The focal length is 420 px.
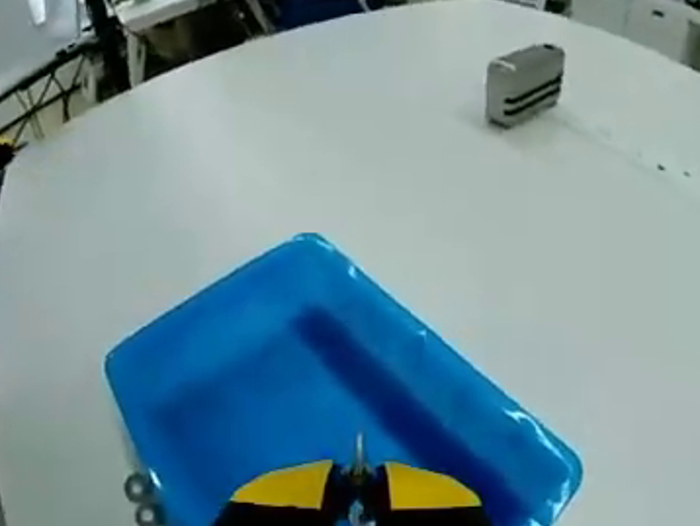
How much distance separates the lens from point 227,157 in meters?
0.368

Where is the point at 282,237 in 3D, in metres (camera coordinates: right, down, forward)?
(-0.047, -0.018, 0.283)

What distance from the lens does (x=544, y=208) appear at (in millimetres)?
284

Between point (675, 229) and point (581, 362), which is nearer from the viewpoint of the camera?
point (581, 362)

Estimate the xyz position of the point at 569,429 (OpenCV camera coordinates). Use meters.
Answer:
(0.109, 0.083, 0.172)

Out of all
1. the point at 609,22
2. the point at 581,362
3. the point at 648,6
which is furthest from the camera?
the point at 609,22

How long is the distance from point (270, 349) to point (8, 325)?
23.2 centimetres

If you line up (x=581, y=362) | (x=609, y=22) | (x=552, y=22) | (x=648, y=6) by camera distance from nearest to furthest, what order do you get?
(x=581, y=362) → (x=552, y=22) → (x=648, y=6) → (x=609, y=22)

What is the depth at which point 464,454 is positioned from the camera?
0.160 metres

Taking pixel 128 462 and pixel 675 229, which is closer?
pixel 128 462

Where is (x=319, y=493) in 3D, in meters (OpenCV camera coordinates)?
(-0.007, 0.051, 0.082)

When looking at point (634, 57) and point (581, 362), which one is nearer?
point (581, 362)

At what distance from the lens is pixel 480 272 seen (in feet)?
0.812

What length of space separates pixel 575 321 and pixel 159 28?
268.4cm

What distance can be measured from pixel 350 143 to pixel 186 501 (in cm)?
31.5

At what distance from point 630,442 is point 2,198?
660mm

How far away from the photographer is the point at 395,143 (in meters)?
0.359

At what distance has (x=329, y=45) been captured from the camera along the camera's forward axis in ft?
1.928

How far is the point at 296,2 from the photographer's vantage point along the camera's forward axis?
5.146 ft

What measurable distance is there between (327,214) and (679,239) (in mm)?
281

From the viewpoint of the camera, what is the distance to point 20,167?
447 mm

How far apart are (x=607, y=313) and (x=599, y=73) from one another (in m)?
0.466

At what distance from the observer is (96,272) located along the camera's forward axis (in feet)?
0.905
